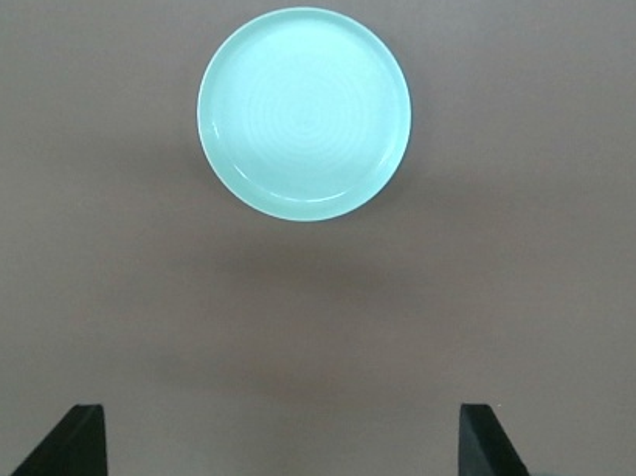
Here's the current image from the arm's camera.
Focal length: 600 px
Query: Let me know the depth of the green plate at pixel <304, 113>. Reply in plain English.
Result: Roughly 52.6 cm from the viewpoint.
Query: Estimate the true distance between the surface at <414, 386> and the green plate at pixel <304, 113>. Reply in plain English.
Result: Close to 29.2 cm.
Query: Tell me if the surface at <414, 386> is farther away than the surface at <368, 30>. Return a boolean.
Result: true
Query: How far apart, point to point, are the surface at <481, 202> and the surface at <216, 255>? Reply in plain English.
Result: I'd say 25.2 cm.
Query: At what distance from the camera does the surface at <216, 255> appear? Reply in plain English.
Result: Maybe 57.4 cm.
